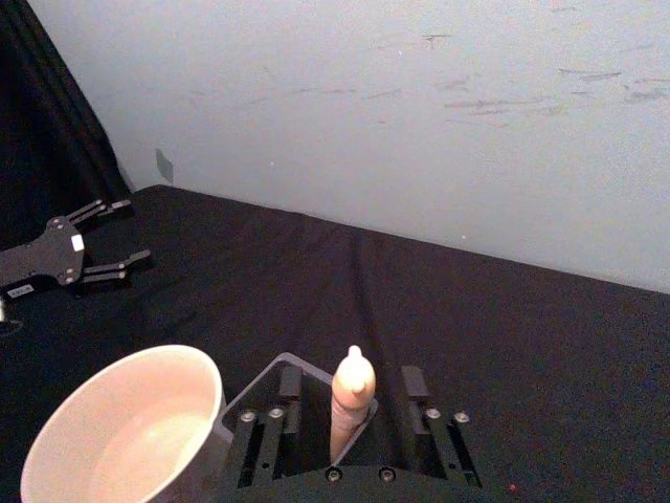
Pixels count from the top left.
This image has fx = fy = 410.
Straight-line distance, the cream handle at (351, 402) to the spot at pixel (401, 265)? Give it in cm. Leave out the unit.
32

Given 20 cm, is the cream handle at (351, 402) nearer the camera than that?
yes

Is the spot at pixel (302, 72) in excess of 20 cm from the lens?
yes

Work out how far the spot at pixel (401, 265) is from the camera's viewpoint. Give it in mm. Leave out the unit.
454

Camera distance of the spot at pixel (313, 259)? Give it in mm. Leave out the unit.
504

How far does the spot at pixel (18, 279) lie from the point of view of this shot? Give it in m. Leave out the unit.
0.35

